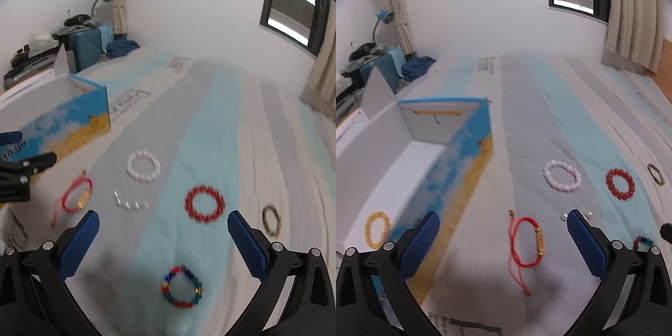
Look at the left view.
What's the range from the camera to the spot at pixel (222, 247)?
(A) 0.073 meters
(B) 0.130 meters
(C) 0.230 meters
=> C
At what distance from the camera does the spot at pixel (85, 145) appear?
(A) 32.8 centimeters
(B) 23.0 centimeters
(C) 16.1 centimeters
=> A
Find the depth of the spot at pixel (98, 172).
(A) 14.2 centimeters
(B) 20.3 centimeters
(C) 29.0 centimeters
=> C
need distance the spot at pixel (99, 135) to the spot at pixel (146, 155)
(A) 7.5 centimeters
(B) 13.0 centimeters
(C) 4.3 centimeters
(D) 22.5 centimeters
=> B
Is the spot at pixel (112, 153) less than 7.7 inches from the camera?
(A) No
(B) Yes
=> A
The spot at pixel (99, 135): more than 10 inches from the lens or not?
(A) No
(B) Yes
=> B
